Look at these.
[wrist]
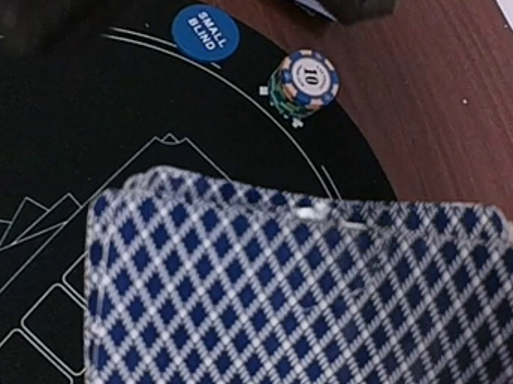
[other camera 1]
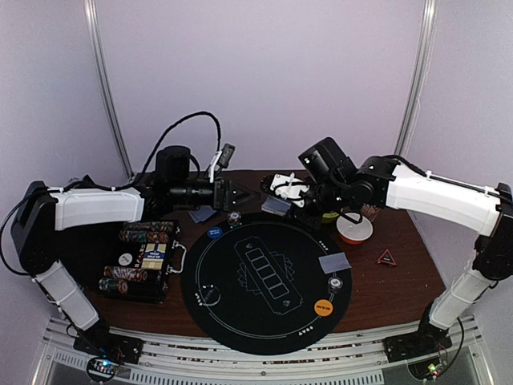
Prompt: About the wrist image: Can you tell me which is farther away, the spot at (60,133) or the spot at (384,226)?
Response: The spot at (60,133)

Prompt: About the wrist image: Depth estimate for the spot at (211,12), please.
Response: 35.4 centimetres

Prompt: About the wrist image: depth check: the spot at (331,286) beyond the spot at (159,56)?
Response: No

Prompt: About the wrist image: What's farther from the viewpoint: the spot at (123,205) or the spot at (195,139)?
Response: The spot at (195,139)

